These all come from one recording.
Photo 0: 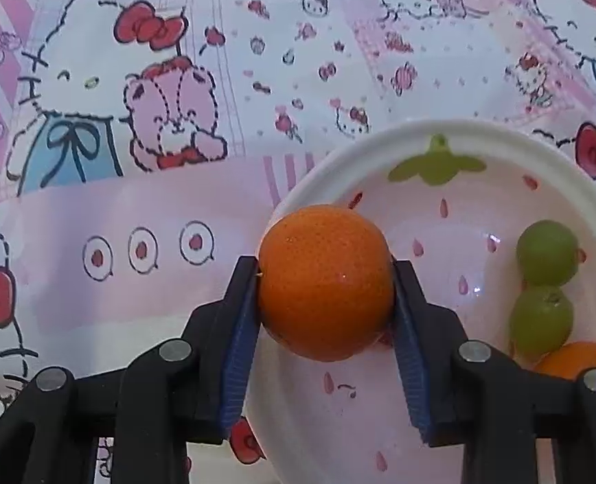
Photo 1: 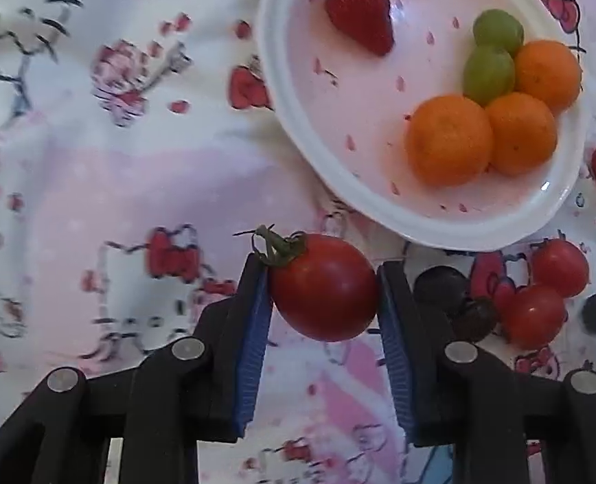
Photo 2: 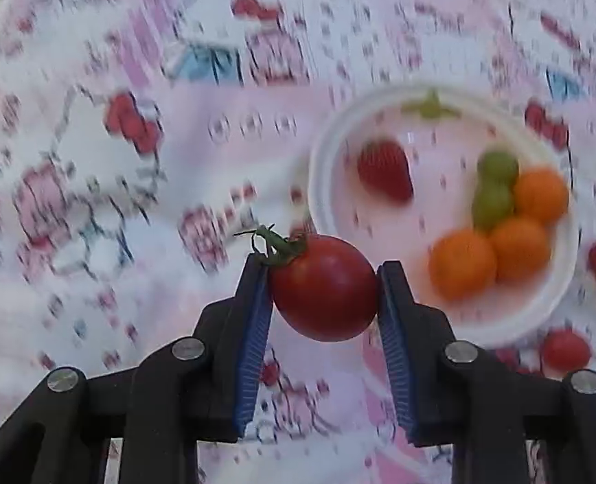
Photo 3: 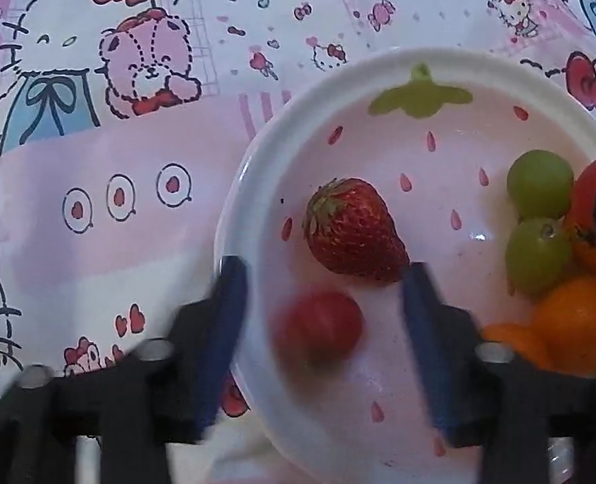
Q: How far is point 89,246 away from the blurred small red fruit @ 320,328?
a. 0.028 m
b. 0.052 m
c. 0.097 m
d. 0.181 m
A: c
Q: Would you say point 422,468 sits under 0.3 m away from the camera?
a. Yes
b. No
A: a
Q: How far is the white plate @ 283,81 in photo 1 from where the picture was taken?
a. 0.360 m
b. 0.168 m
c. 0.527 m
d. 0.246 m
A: b
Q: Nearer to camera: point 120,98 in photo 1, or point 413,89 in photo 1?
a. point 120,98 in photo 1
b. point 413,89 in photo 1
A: a
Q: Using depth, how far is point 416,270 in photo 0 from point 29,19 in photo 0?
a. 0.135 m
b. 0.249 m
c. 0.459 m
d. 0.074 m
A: b
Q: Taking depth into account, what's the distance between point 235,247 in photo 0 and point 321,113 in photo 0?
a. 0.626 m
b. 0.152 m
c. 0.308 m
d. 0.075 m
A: d
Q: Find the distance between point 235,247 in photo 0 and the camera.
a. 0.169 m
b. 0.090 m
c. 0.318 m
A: a
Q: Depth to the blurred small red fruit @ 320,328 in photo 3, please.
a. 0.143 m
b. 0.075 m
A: a
